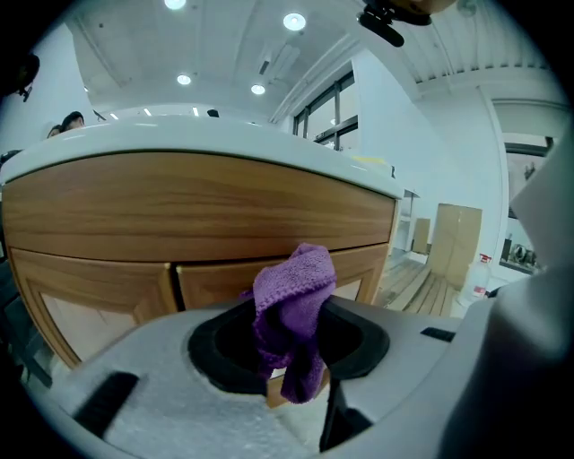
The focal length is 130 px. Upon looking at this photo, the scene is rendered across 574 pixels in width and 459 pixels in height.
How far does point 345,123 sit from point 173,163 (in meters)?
4.006

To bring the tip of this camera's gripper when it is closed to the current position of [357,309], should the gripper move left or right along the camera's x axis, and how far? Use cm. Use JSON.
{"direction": "right", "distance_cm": 3.3}

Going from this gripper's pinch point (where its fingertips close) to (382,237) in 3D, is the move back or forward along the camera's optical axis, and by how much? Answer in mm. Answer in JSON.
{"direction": "forward", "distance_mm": 74}

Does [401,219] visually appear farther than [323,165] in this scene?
Yes

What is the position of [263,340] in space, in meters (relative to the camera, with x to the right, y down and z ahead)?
(-0.015, 0.075, 0.074)

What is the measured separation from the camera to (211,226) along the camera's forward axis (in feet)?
0.269

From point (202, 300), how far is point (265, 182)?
101 millimetres

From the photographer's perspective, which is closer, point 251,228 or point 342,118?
point 251,228

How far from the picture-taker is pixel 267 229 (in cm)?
10.0

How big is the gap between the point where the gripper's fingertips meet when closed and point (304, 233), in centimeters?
4.9

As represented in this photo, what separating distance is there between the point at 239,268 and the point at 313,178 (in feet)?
0.304

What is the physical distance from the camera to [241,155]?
0.267ft

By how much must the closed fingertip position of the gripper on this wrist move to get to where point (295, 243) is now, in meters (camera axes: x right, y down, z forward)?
(0.000, -0.040, 0.004)

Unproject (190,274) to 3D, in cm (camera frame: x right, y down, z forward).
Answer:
(-6.7, 3.3, 8.0)

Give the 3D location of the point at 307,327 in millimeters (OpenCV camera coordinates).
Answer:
(13, 64, 74)

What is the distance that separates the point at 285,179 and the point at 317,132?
4.996m

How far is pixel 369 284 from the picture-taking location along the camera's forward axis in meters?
0.191

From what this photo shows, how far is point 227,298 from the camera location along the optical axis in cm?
9.4

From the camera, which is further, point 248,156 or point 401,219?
point 401,219

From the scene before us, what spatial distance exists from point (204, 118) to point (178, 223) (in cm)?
6.9

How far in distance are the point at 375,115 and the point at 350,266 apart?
10.482 ft

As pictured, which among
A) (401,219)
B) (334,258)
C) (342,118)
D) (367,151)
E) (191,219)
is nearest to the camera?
(191,219)

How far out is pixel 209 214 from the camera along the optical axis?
80 mm

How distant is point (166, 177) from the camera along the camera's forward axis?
0.064 m

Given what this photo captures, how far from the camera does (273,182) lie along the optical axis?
9.5 centimetres

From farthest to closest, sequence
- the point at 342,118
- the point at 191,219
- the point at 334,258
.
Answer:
the point at 342,118, the point at 334,258, the point at 191,219

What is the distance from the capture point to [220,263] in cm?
9.0
